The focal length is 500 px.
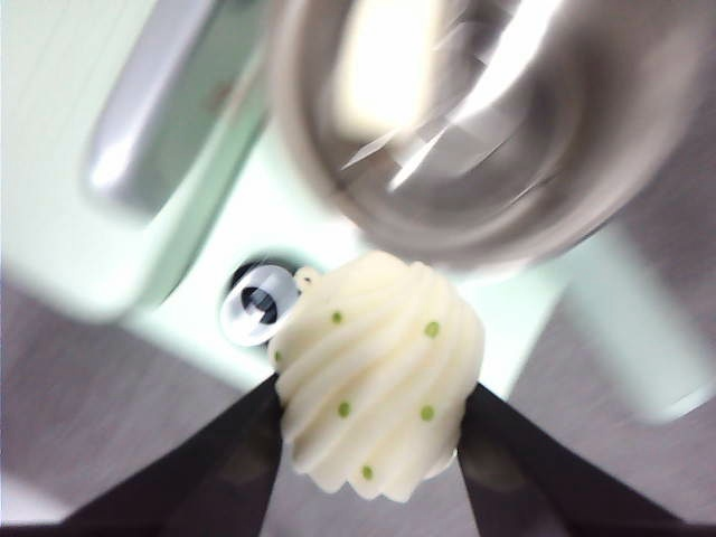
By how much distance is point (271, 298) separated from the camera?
24.7 centimetres

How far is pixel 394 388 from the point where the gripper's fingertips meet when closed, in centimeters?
1.6

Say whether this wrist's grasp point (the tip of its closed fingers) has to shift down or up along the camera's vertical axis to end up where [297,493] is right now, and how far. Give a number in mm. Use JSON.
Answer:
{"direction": "down", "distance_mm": 114}

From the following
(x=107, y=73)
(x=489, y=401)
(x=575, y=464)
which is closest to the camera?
(x=575, y=464)

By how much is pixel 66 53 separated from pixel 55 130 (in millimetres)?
36

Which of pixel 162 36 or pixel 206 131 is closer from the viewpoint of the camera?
pixel 162 36

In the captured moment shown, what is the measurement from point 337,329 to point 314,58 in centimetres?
12.4

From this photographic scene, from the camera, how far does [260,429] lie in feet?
0.322

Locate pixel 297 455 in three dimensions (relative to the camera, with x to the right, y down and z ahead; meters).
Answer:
(-0.016, 0.042, 0.113)

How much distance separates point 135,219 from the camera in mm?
236

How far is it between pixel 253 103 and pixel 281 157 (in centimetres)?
3.0

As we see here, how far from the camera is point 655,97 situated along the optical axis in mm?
190

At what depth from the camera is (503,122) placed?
0.226m

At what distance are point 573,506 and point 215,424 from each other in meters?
0.062

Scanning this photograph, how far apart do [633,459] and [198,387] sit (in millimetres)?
274

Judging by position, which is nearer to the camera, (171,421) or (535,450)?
(535,450)

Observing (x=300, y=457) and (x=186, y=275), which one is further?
(x=186, y=275)

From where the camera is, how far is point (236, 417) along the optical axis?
97mm

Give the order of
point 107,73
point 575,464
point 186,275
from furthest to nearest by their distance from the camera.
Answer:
point 186,275 > point 107,73 > point 575,464

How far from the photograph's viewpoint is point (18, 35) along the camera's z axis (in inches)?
9.27

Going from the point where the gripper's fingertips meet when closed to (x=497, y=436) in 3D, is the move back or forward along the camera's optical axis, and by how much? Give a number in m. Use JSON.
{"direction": "back", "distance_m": 0.035}

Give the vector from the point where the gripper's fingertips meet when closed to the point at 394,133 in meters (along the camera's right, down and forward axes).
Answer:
(0.011, -0.087, 0.093)

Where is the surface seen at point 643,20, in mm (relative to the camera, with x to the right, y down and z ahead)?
(106, -95, 194)

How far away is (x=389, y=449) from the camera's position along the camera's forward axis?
0.356 ft

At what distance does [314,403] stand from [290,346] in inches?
0.56

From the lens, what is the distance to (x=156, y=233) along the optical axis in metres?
0.237

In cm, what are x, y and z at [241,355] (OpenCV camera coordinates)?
(-6.7, 4.7, 26.8)
